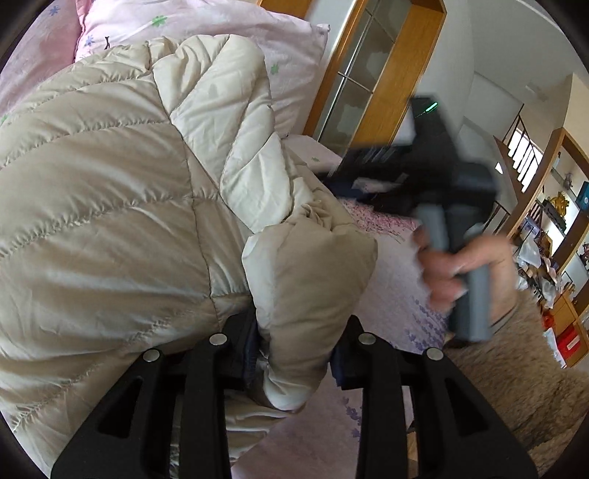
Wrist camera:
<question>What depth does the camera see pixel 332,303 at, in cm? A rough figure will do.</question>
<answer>Its depth is about 8 centimeters.</answer>
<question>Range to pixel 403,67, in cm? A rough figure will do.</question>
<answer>Around 113 centimeters.</answer>
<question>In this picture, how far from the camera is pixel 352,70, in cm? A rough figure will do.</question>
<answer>Estimated at 115 centimeters.</answer>
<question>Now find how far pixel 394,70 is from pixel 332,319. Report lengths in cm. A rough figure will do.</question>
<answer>My estimate is 181 centimeters.</answer>
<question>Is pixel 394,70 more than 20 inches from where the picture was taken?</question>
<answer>Yes.</answer>
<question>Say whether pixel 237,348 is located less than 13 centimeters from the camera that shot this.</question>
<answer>Yes.</answer>
